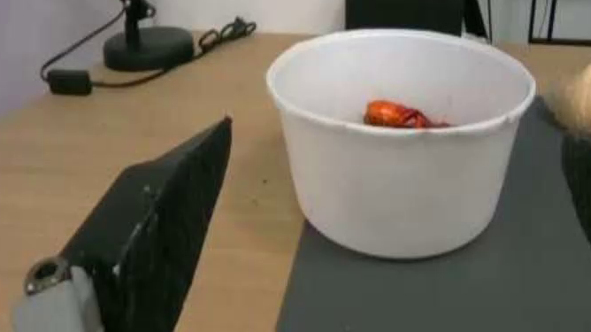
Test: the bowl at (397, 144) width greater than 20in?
No.

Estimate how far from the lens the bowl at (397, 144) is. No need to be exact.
11in.

